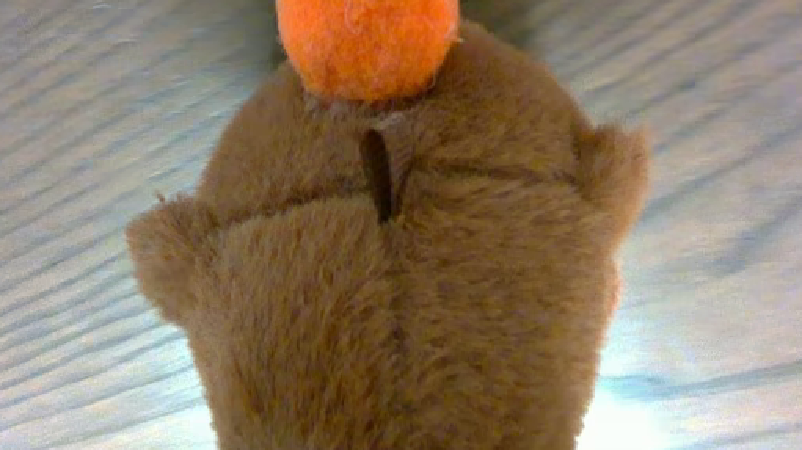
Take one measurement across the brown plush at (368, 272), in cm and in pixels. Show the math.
Real span ≈ 6.3 cm
Endpoints: (137, 271), (617, 274)
Span in pixels = √((617 - 137)² + (274 - 271)²) = 480 px
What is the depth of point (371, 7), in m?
0.058
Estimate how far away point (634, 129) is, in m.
0.109
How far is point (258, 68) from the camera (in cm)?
10.6
